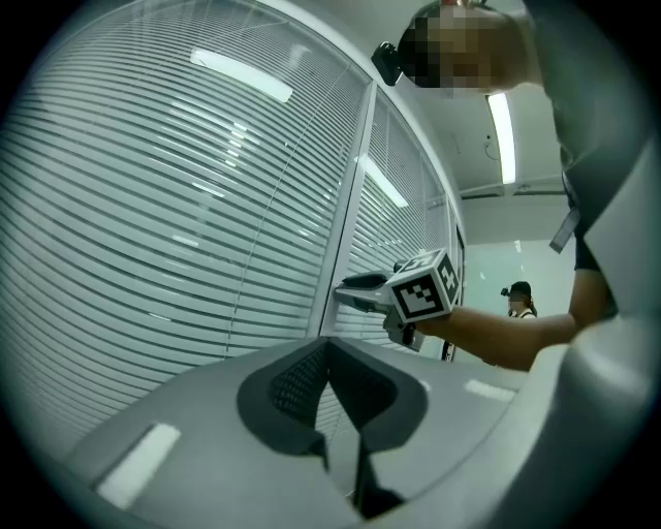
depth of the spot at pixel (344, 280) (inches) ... 12.6
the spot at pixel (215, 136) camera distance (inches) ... 7.7
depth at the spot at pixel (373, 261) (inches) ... 17.9
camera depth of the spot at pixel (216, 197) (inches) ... 8.3
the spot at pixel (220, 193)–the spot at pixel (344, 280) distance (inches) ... 11.0
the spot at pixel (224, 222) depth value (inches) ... 8.7
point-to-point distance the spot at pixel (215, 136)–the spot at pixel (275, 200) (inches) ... 6.8
